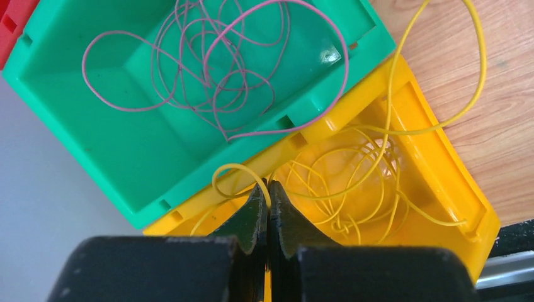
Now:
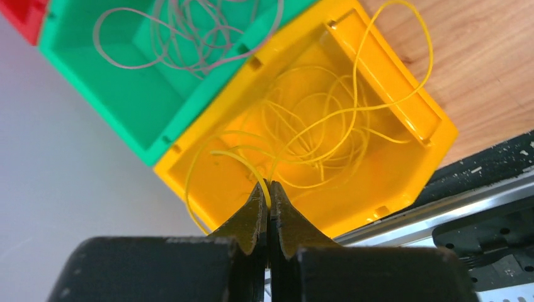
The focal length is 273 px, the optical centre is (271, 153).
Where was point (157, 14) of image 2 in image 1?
[159, 40]
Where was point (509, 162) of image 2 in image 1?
[531, 243]
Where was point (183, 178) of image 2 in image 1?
hidden
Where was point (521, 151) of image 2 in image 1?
out of view
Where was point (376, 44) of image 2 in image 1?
[427, 122]
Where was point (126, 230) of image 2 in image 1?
hidden
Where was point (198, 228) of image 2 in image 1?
hidden
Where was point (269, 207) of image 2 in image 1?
on the gripper
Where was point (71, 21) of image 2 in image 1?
[53, 47]
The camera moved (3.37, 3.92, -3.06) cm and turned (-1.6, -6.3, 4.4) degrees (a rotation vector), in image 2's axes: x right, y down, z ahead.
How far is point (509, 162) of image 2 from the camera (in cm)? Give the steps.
Same point in image 1: (531, 243)
Lens distortion: small
Corrected for the turn = (531, 243) rotated by (1.6, 6.3, -4.4) degrees = (600, 222)
Shift in x = 600 − 509 = 91 px
Pixels from centre = 600 − 271 = 329 px
Depth = (focal length × move right − pixels from centre × move ahead) / shift = (273 × 3.37 − 329 × (-3.06)) / 91 = (920.01 − (-1006.74)) / 91 = 1926.75 / 91 = 21.2 cm
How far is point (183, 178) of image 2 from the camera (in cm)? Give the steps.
Same point in image 1: hidden, so can't triangulate
Depth by eye ≈ 21.5 cm
